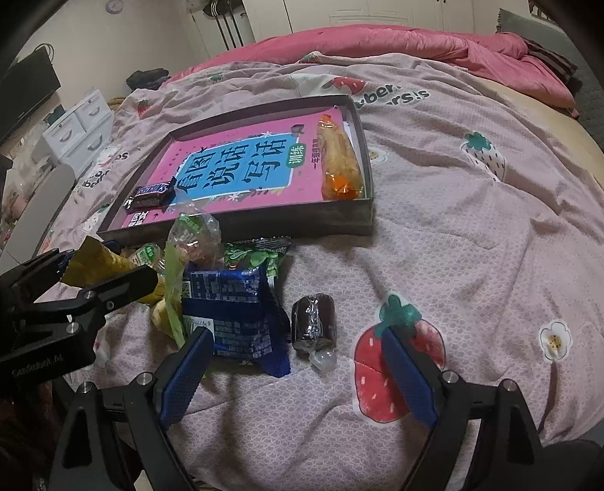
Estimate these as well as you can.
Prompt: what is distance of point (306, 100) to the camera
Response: 29.4 centimeters.

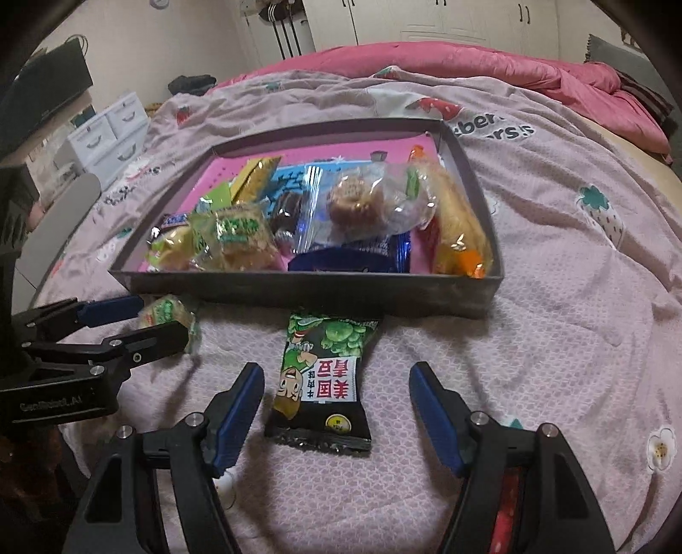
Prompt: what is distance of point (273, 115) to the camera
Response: 37.4 centimeters.

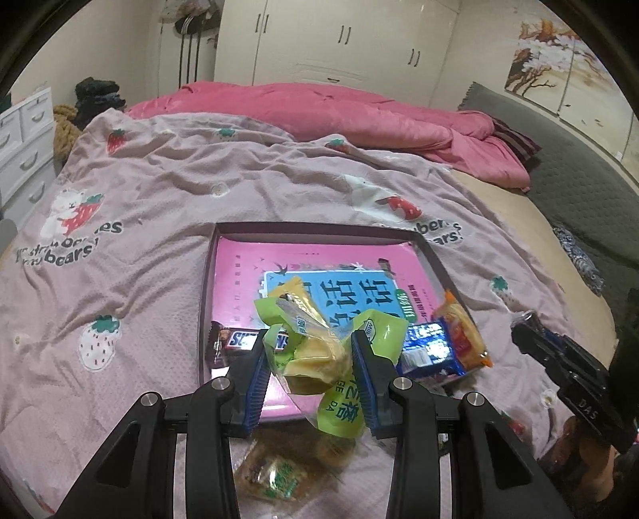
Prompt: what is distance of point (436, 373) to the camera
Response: 21.0 centimeters.

